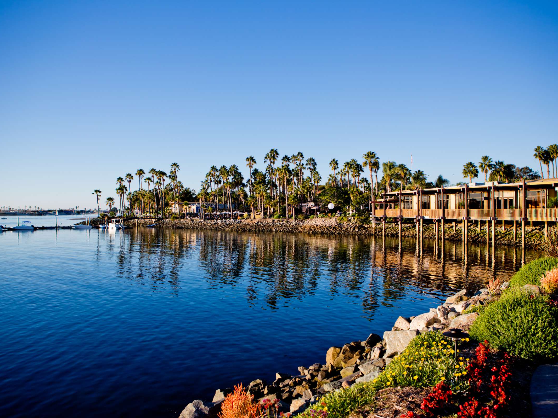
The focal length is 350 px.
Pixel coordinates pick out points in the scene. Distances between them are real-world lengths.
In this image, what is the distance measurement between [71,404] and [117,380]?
5.98ft

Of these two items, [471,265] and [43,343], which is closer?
[43,343]

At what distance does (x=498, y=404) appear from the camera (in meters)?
6.57

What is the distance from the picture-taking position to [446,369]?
7809mm

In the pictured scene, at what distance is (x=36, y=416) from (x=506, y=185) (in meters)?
47.5

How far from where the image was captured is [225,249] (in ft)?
188

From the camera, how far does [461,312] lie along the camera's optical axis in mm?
16186

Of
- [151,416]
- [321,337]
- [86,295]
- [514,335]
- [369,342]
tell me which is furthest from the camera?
[86,295]

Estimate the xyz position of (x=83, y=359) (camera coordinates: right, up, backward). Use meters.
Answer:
(-8.66, -6.69, -15.33)

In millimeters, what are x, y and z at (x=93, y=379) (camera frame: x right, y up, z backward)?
(-7293, -6725, -13623)

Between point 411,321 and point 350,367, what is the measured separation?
17.3 feet

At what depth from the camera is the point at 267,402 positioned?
8.90 metres

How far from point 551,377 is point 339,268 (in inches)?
1173

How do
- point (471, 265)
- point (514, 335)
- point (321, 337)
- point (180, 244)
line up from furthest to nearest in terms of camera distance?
point (180, 244) → point (471, 265) → point (321, 337) → point (514, 335)

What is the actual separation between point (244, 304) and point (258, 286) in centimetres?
572

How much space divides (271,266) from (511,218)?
89.8ft

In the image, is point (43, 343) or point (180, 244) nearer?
point (43, 343)

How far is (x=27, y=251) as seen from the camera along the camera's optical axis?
55.6 meters

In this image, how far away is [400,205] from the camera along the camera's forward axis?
56.5 metres

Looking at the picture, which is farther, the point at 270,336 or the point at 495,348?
the point at 270,336

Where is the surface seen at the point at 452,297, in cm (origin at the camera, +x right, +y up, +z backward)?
(1056, -542, -2183)

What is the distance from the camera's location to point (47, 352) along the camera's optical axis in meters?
16.2

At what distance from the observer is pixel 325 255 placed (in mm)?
47686
